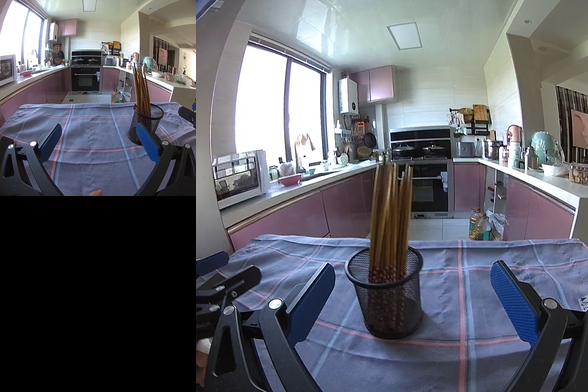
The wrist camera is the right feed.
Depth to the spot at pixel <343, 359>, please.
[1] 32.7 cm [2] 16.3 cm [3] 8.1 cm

2

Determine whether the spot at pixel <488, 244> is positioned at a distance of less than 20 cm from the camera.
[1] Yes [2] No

2

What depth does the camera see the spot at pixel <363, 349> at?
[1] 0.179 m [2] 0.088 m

1

